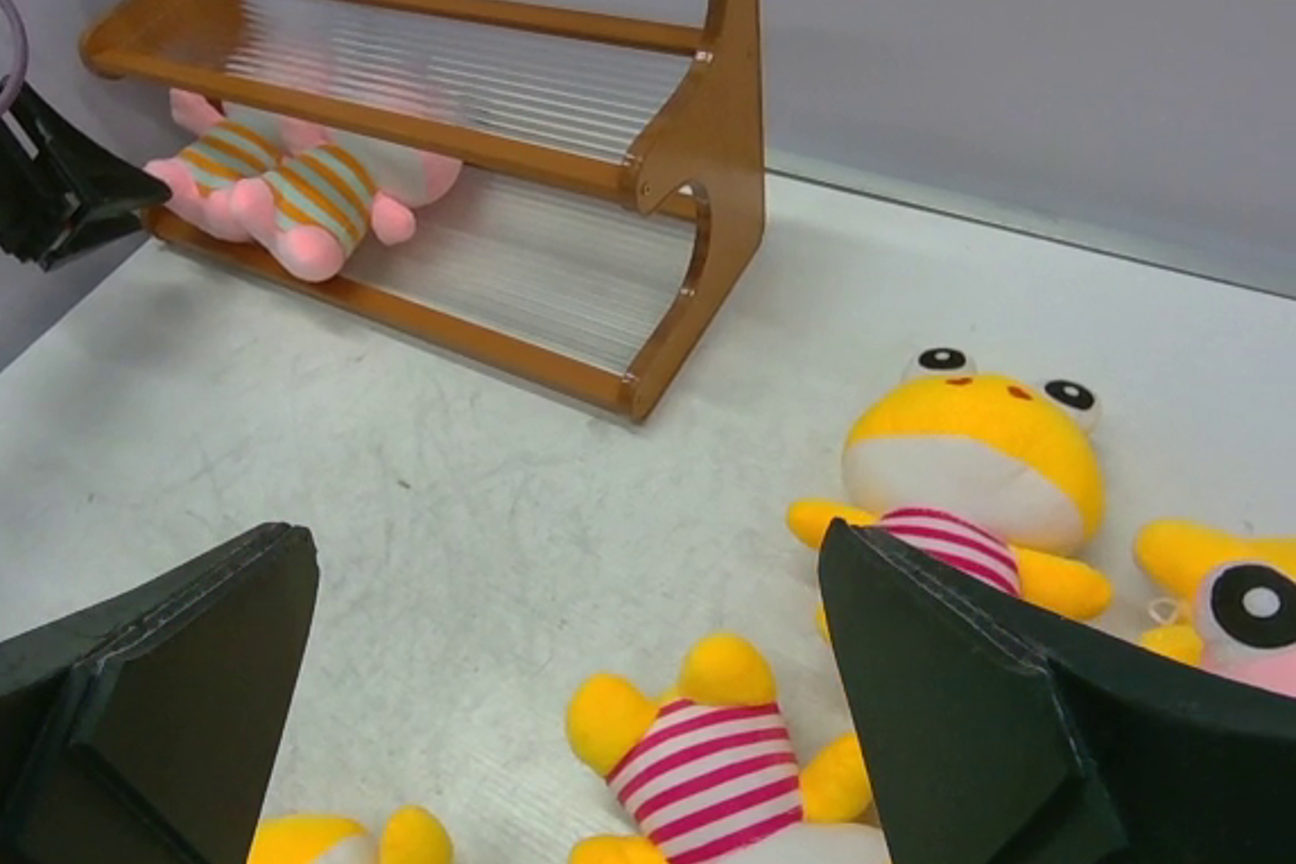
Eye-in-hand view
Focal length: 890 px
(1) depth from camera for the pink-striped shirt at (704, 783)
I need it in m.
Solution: 0.363 m.
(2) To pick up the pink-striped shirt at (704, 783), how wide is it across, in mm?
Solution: 76 mm.
